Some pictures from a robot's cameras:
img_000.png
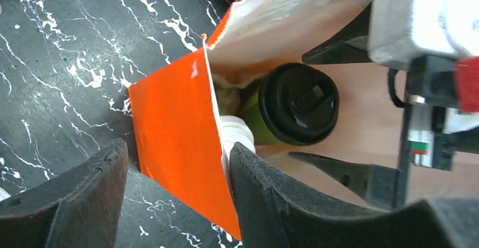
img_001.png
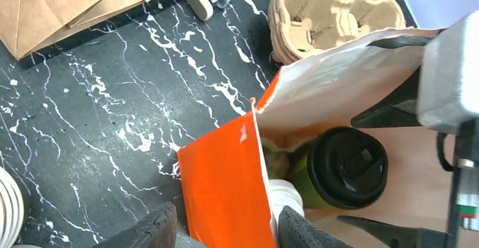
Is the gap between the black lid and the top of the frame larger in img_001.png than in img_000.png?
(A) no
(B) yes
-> B
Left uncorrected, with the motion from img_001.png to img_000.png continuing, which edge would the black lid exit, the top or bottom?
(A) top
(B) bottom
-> A
